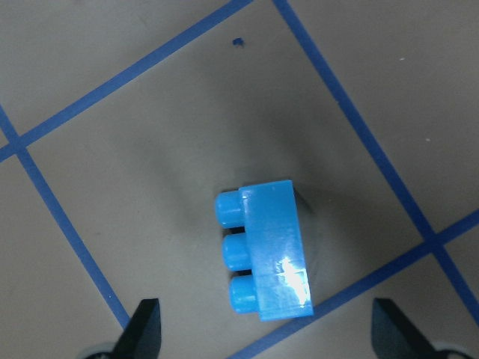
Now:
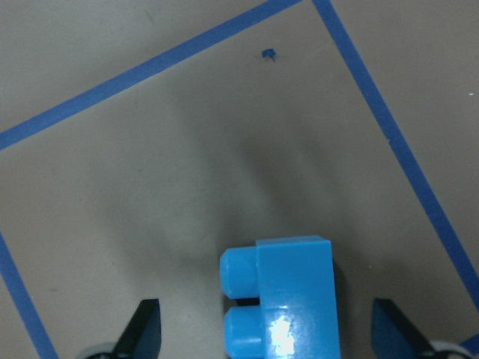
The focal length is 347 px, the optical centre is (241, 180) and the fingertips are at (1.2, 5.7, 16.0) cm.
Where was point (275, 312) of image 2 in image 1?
[256, 234]
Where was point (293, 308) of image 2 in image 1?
[269, 230]
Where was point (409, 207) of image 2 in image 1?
[357, 151]
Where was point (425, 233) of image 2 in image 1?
[371, 171]
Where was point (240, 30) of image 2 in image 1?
[215, 26]
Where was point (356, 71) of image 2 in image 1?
[308, 49]
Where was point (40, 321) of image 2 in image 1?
[91, 258]
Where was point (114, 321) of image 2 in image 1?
[143, 252]
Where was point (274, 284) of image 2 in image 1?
[254, 216]
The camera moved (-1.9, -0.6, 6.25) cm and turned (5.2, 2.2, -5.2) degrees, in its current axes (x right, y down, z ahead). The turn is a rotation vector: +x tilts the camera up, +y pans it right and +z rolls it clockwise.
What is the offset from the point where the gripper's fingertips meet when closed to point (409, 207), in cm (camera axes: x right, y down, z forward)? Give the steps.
Same point in image 1: (357, 151)
Lens distortion: small
Corrected for the turn = (357, 151) rotated by (-5.2, -2.2, 5.2) degrees = (343, 193)
Shift in x = 343 - 409 = -66 px
Pixels from centre = 343 - 241 = 102 px
Depth = (focal length * move right - pixels from centre * move ahead) / shift = (347 * (-1.9) - 102 * 6.25) / (-66) = (-659.3 - 637.5) / (-66) = -1296.8 / (-66) = 19.6 cm
Right of the camera = (x - centre x) * depth / focal length = (409 - 241) * 19.6 / 347 = 9.5 cm
Down from the camera = (y - centre y) * depth / focal length = (207 - 180) * 19.6 / 347 = 1.5 cm
Offset = (right, down, depth) - fingertips = (9.5, 1.5, 19.6) - (1.2, 5.7, 16.0) = (8.3, -4.2, 3.6) cm
Between the fingers? no
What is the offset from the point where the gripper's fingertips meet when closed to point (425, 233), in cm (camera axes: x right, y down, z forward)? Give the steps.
Same point in image 1: (371, 171)
Lens distortion: small
Corrected for the turn = (371, 171) rotated by (-5.2, -2.2, 5.2) degrees = (355, 214)
Shift in x = 355 - 425 = -70 px
Pixels from centre = 355 - 241 = 114 px
Depth = (focal length * move right - pixels from centre * move ahead) / shift = (347 * (-1.9) - 114 * 6.25) / (-70) = (-659.3 - 712.5) / (-70) = -1371.8 / (-70) = 19.6 cm
Right of the camera = (x - centre x) * depth / focal length = (425 - 241) * 19.6 / 347 = 10.4 cm
Down from the camera = (y - centre y) * depth / focal length = (233 - 180) * 19.6 / 347 = 3.0 cm
Offset = (right, down, depth) - fingertips = (10.4, 3.0, 19.6) - (1.2, 5.7, 16.0) = (9.2, -2.7, 3.6) cm
Between the fingers? no
